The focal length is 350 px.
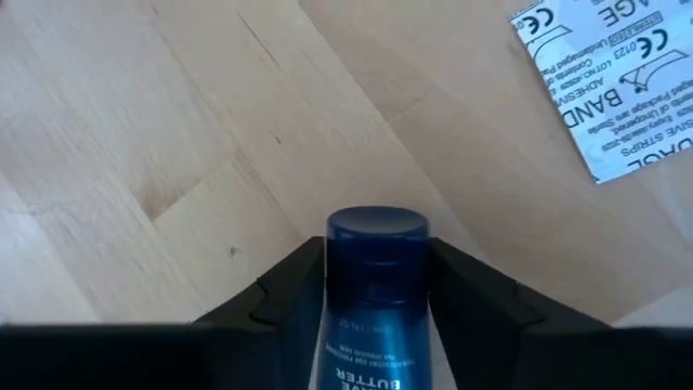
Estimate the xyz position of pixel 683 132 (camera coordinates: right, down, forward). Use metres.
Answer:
(0.093, -0.017, 0.095)

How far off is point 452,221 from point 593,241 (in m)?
0.041

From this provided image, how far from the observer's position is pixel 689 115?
9.5 cm

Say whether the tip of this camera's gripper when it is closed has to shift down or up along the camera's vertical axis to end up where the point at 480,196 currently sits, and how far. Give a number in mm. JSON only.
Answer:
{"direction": "up", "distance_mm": 18}

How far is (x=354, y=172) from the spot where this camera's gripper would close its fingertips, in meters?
0.028

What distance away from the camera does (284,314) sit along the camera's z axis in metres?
0.062

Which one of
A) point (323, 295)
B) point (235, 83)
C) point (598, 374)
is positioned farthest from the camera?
point (235, 83)

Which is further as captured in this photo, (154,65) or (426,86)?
(154,65)

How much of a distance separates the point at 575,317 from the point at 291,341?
51mm

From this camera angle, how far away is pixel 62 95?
0.461 ft

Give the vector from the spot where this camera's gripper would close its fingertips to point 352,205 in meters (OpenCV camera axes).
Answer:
(-0.008, -0.015, 0.009)

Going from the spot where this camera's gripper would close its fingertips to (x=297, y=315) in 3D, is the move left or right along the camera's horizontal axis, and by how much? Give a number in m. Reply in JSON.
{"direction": "left", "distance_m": 0.020}

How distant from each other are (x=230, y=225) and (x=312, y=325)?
5.8 cm

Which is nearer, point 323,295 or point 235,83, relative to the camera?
point 323,295

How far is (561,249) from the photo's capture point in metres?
0.106

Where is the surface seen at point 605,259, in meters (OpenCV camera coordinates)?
(0.077, 0.020, 0.103)

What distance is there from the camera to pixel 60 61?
140 mm

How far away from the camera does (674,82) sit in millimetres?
95

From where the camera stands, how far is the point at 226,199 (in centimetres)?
12.8

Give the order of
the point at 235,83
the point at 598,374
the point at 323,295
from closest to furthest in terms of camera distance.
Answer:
the point at 598,374
the point at 323,295
the point at 235,83

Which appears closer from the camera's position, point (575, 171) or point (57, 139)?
point (575, 171)

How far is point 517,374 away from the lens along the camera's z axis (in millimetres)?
61

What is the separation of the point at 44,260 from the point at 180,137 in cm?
8.6

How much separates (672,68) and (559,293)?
0.228 feet

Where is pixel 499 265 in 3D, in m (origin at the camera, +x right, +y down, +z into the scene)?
(0.049, 0.023, 0.110)

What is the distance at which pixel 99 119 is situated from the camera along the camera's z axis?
0.452 ft

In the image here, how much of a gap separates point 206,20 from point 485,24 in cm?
9.4
